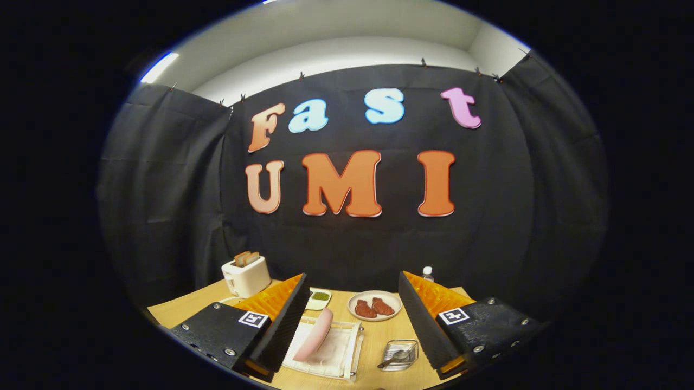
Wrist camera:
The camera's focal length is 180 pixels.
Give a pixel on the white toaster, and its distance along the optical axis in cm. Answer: (246, 275), 51.7 cm
